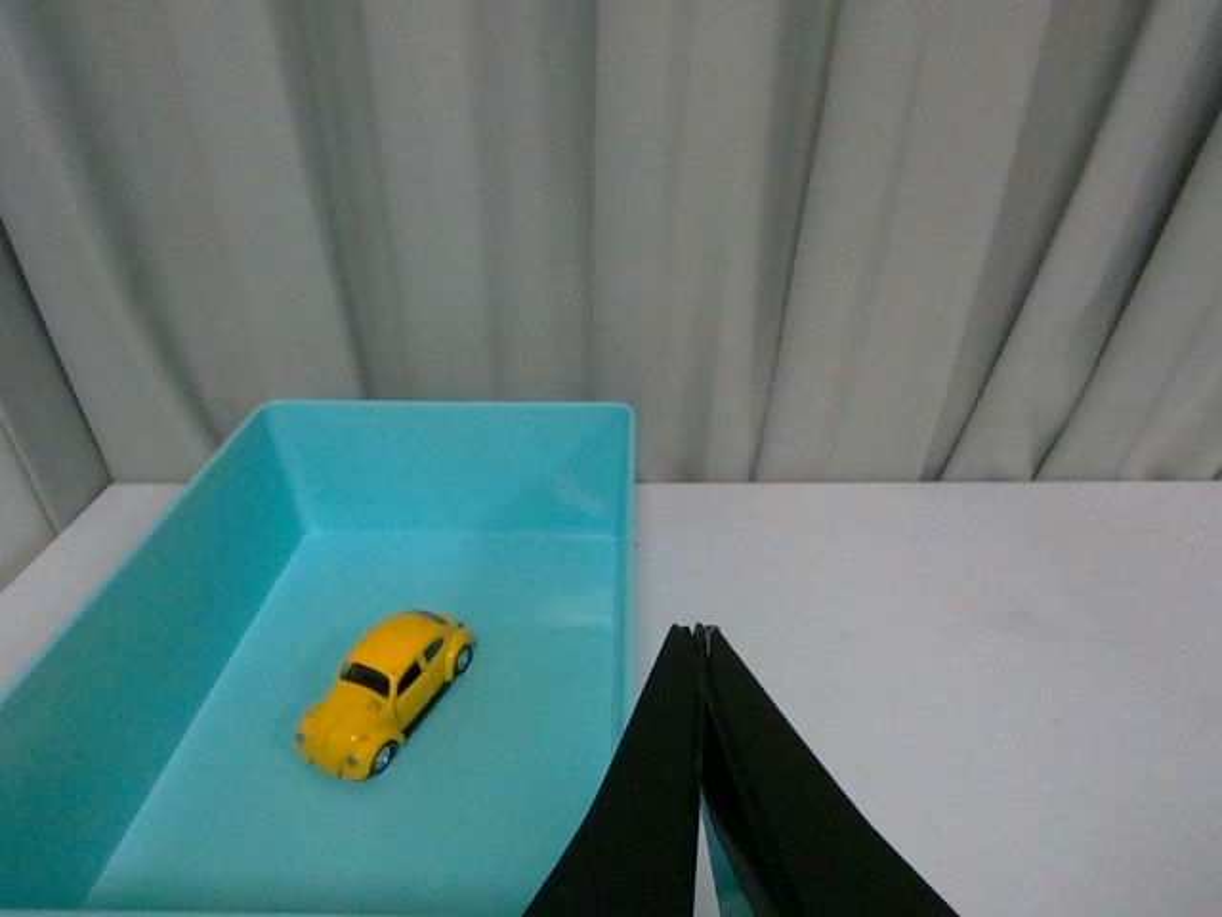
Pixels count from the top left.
**Tell me how far into the scene the teal box sits, measured from the camera.**
Around 0.362 m.

**What's the distance between the toy at (417, 650) and the teal box at (159, 791)?**
Somewhere around 0.136 m.

**From this photo, how wide is the toy?**
It measures about 0.046 m.

**From the camera, how far is the toy?**
Close to 0.388 m.

**Guess the length of the toy.**
Probably 0.096 m.

